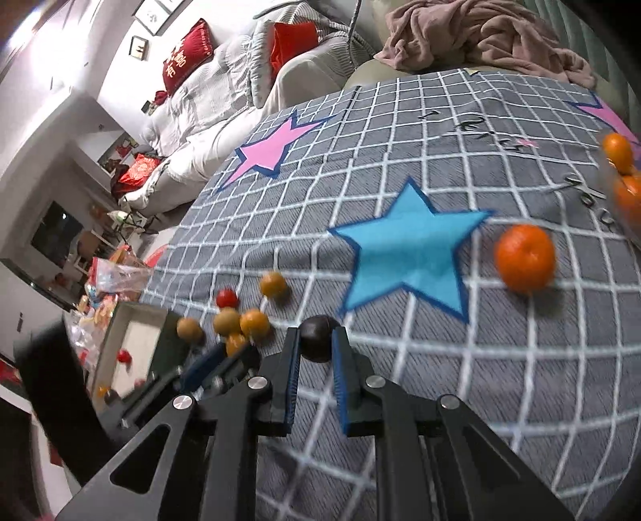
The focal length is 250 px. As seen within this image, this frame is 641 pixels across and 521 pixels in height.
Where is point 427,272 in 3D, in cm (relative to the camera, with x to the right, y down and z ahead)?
(7.2, -0.1, 14.6)

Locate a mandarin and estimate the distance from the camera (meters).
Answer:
(525, 257), 0.092 meters

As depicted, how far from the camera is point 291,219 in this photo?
242 millimetres

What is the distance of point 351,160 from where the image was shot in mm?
246

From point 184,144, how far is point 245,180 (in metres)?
1.853

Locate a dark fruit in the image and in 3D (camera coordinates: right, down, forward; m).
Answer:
(317,339), at (0.002, 0.035, 0.129)

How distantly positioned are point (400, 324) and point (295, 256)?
10.1 cm

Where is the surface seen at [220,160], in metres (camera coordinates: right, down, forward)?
(-0.491, -0.595, 1.131)

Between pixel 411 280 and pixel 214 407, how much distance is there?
13.2 cm

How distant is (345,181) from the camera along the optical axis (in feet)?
0.763

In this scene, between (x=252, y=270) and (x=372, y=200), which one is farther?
(x=252, y=270)

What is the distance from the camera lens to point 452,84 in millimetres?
246

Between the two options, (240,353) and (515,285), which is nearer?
(515,285)

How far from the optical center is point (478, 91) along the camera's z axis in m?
0.210

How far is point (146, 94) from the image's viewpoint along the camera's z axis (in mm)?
1698

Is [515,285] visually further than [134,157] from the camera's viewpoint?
No

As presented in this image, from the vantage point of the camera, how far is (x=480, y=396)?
0.096m

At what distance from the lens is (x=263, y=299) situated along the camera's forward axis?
0.205 meters

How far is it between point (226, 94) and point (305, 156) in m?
1.607
